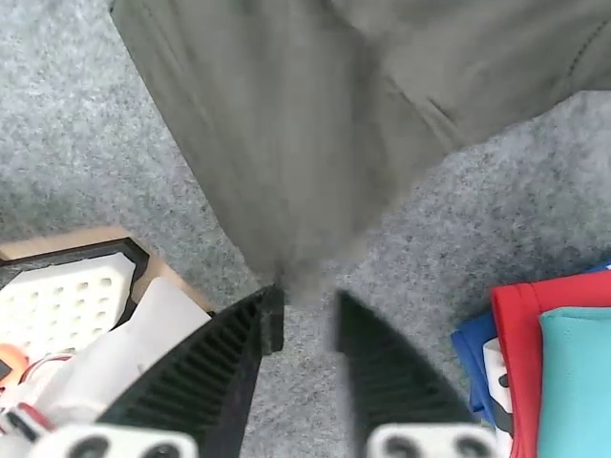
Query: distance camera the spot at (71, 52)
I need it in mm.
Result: 168 mm
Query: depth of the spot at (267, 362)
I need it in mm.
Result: 230 mm
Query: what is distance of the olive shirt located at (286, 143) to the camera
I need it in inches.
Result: 6.8 in
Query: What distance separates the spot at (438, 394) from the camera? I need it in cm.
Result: 8.8 cm
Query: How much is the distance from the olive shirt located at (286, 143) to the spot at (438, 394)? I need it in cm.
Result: 11.5 cm
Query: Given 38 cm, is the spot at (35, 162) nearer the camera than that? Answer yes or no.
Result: yes
